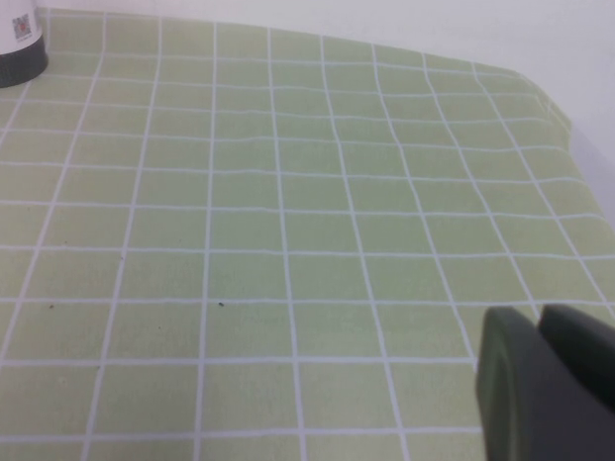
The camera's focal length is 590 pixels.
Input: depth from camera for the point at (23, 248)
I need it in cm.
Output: about 34.6cm
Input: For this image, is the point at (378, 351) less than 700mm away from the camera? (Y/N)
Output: Y
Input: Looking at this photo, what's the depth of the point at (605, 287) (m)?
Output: about 0.392m
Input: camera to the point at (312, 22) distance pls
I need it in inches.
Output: about 21.5in
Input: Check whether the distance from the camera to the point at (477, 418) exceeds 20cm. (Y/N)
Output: Y
